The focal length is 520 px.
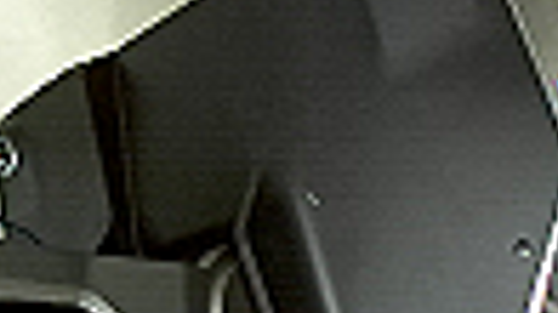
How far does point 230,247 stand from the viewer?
1.323ft

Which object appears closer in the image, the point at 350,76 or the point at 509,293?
the point at 509,293

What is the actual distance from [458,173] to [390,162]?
0.047 m

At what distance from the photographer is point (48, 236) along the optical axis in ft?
1.987

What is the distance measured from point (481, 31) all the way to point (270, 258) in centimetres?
22.3

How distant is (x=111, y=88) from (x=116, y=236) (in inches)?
6.72

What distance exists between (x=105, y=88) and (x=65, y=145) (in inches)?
3.22

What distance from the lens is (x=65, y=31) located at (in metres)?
0.951

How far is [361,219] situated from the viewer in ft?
1.268

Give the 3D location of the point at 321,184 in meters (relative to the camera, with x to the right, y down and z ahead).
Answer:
(0.033, 0.022, 0.401)

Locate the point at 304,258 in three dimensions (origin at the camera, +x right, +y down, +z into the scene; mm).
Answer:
(20, 80, 408)

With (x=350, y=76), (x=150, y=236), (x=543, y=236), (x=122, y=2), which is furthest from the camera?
(x=122, y=2)

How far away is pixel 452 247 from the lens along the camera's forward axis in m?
0.359

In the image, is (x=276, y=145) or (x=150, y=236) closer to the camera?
(x=276, y=145)

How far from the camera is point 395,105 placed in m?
0.372

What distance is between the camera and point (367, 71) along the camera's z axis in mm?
380

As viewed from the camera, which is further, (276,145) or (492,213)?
(276,145)

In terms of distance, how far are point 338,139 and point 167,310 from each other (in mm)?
174

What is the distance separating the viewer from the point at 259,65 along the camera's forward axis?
425 mm

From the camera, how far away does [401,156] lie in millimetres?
372

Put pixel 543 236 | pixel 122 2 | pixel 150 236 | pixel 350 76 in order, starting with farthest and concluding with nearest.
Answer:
1. pixel 122 2
2. pixel 150 236
3. pixel 350 76
4. pixel 543 236

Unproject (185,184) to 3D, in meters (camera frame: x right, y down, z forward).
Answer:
(-0.097, 0.029, 0.531)

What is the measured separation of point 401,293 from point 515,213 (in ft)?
0.315
